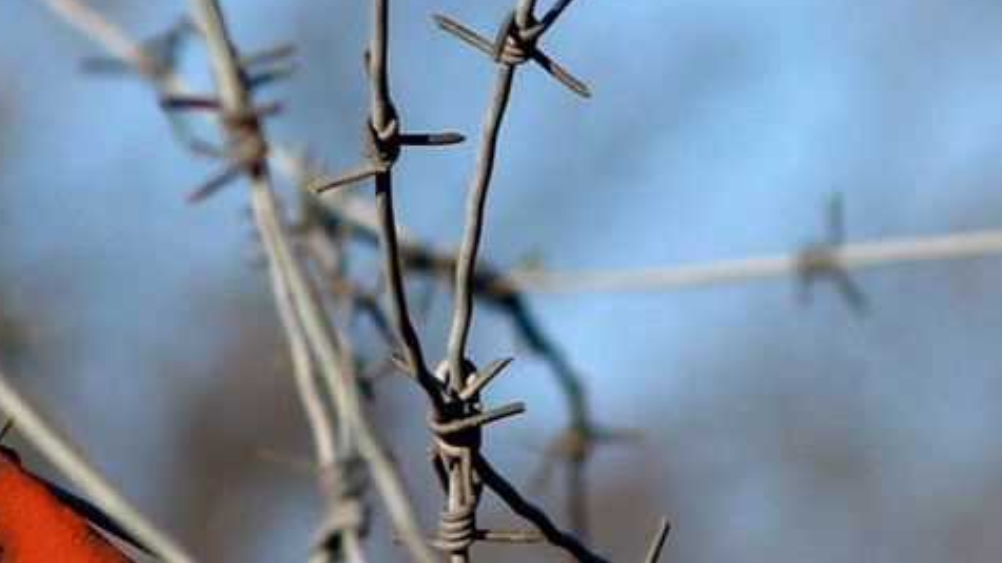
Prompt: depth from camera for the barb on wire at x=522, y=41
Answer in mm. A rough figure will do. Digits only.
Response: 865

